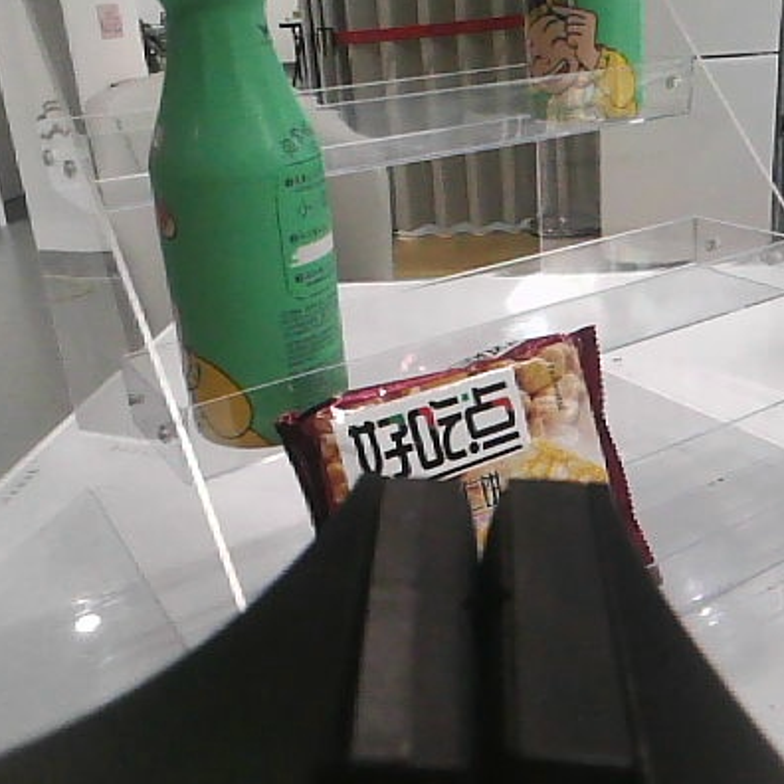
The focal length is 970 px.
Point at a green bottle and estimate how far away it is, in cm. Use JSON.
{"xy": [234, 159], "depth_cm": 35.1}
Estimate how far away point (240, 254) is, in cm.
36.1
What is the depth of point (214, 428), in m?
0.382
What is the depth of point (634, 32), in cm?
53.5
